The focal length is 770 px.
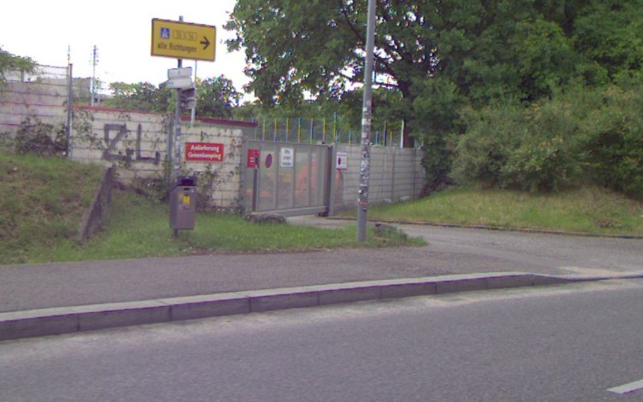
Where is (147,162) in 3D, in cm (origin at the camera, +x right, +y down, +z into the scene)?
(-376, -79, 1641)

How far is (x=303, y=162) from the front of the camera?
71.4 feet

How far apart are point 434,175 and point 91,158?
18.8 m

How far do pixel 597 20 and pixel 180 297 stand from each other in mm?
26155

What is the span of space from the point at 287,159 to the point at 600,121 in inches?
340

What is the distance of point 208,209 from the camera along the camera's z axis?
16789mm

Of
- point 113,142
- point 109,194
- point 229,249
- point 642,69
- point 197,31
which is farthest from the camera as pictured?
point 642,69

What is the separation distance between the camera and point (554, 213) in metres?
21.5

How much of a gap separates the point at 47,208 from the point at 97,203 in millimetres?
1380

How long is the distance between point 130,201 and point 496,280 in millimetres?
7111

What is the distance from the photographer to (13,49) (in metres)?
13.8

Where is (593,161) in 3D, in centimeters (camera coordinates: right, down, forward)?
(736, -109, 2370)

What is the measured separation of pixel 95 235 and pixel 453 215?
11793 mm

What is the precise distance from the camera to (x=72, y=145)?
1510 cm

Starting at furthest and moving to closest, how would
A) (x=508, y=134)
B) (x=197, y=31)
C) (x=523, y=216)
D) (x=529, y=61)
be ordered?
(x=529, y=61) > (x=508, y=134) > (x=523, y=216) > (x=197, y=31)

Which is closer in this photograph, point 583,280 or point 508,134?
point 583,280

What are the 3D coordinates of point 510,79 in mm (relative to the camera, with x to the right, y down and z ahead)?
(6462, -4184, 29321)

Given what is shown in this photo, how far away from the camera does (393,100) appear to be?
2979cm

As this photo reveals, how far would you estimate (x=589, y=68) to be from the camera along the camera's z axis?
29.5 metres

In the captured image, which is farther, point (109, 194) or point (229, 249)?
point (109, 194)

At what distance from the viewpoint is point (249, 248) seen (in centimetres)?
1225

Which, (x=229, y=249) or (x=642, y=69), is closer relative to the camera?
(x=229, y=249)

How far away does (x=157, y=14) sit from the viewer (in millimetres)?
12268
